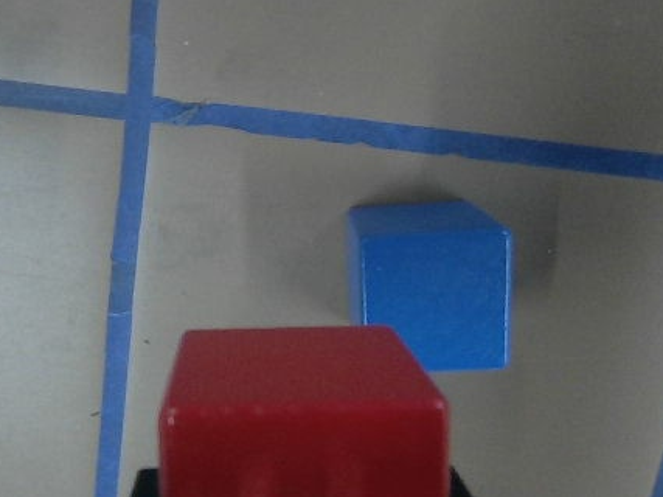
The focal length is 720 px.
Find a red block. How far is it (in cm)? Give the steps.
Pixel: (305, 435)
Opposite edges: (162, 472), (447, 472)
Span in the image = 447 - 162 = 285 px
Physical span ≈ 4.9 cm
Depth = focal length · physical span / span in the image = 720 · 4.9 / 285 = 12.4 cm
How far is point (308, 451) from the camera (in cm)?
12.2
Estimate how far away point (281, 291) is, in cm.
29.3
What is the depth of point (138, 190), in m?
0.286
